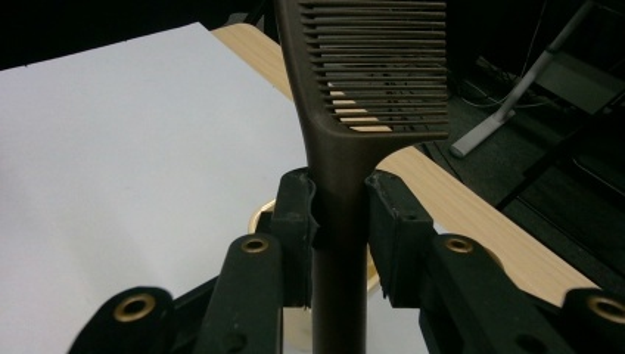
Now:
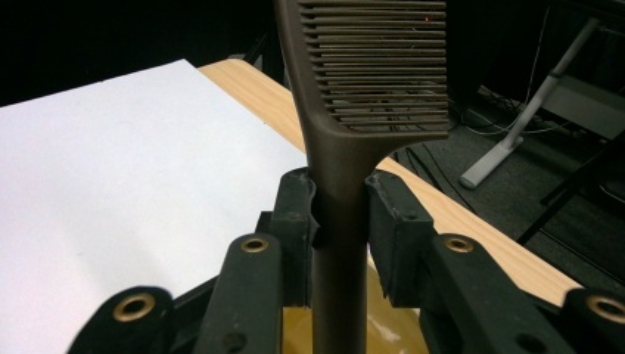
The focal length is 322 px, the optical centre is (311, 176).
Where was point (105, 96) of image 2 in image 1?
[129, 55]
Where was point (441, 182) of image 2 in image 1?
[432, 150]
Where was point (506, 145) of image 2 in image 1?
[497, 118]
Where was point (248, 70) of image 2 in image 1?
[255, 33]
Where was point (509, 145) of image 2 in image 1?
[500, 118]
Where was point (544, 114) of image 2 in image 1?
[537, 89]
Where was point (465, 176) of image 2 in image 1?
[455, 145]
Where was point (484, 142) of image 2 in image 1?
[477, 113]
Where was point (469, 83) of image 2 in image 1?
[467, 54]
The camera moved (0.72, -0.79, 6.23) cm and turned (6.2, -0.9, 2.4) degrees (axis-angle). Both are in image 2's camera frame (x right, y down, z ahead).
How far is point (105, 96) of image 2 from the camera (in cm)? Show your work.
Same point in image 1: (129, 55)
Lens distortion: small
Without the rotation = (129, 55) rotated by (-6.2, 0.9, -2.4) degrees = (137, 101)
Disparity in x = 137 − 105 = 32 px
Pixels from centre = 137 − 311 = -174 px
Depth = (focal length × move right − pixels from centre × move ahead) ÷ disparity = (322 × 0.72 − (-174) × 6.23) ÷ 32 = (231.84 − (-1084.02)) ÷ 32 = 1315.86 ÷ 32 = 41.1 cm
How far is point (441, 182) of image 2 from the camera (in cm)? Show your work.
Same point in image 1: (432, 150)
Lens distortion: small
Without the rotation = (432, 150) rotated by (-6.2, 0.9, -2.4) degrees = (437, 180)
Disparity in x = 437 − 441 = -4 px, too small to triangulate
Estimated depth ≈ 127.8 cm
